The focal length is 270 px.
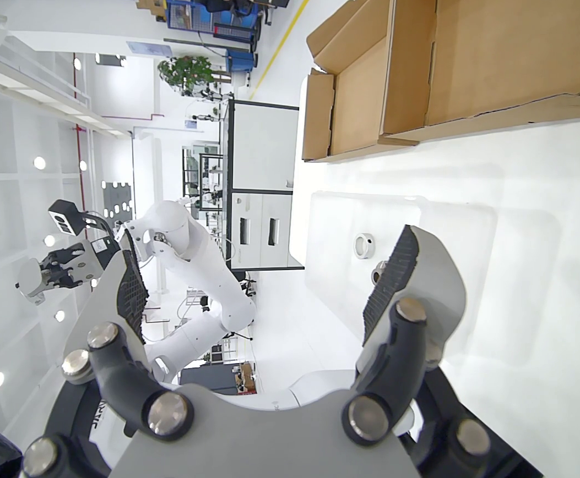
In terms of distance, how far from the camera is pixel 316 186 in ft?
2.479

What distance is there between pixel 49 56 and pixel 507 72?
254.92 inches

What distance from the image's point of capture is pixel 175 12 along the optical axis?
3.467 meters

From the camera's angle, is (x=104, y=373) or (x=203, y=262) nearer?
(x=104, y=373)

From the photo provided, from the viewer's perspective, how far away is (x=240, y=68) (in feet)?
14.094

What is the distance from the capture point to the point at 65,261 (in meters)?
0.382

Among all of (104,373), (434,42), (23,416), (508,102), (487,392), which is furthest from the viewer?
(23,416)

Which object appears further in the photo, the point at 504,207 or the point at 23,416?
the point at 23,416

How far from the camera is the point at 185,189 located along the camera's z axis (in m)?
5.688

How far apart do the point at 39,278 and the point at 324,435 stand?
0.493m

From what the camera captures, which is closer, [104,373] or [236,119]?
[104,373]

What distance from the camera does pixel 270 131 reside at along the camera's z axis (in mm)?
1105

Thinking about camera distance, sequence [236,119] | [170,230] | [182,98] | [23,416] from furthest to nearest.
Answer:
[182,98] > [23,416] > [236,119] > [170,230]

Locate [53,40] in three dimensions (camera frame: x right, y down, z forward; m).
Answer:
(-3.379, -2.849, 3.253)

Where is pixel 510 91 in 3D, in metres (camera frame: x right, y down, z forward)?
(0.227, -0.152, 0.267)

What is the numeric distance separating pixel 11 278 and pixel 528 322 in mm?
5652

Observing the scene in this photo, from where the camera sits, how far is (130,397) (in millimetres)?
61

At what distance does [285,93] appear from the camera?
3.191 meters

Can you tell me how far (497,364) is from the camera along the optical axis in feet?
0.948

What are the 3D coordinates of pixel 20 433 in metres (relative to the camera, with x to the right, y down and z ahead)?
(-4.293, 3.134, 3.582)

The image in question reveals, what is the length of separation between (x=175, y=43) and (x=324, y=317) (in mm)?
4364

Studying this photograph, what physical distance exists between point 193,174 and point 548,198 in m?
6.106

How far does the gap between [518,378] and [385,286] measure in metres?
0.295
